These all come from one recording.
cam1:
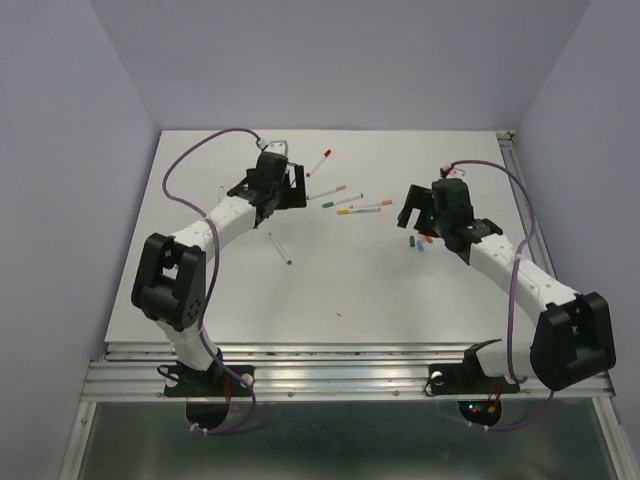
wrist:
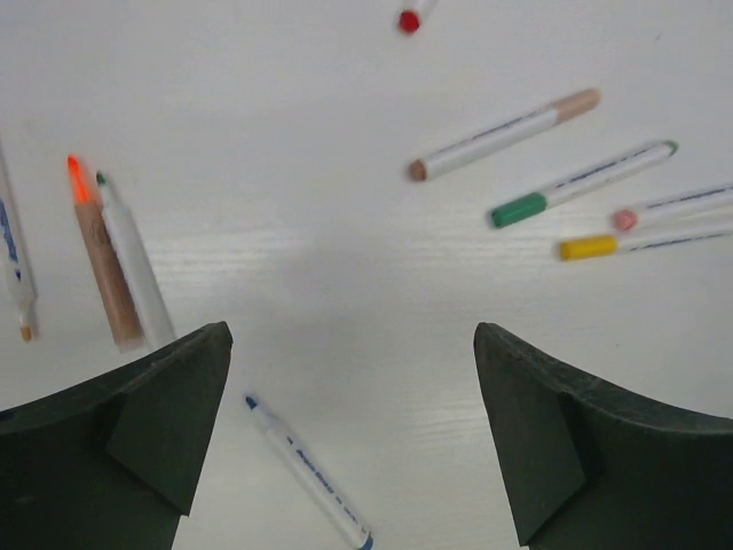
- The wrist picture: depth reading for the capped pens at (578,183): 261 mm
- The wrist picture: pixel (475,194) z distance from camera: 262 mm
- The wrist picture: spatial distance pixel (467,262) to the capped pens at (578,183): 80 mm
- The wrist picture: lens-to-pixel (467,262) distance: 264 mm
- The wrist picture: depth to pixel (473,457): 269 mm
